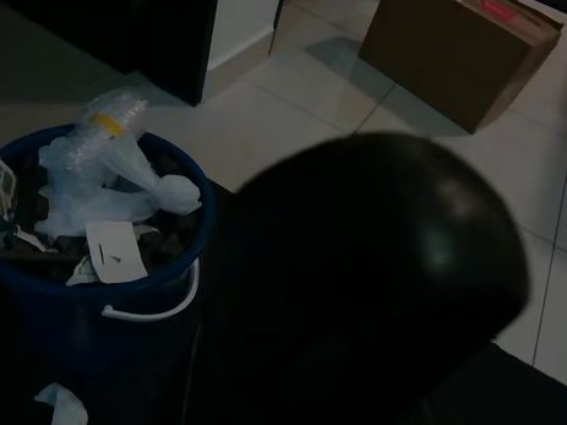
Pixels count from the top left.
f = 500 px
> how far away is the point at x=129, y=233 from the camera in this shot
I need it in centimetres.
56 centimetres
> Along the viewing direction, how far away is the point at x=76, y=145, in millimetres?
571 millimetres
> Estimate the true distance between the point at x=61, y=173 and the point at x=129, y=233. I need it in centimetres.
11 centimetres
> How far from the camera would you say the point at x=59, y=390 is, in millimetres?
624 millimetres
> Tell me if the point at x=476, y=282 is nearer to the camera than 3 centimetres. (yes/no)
No
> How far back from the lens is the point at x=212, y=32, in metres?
1.06 metres
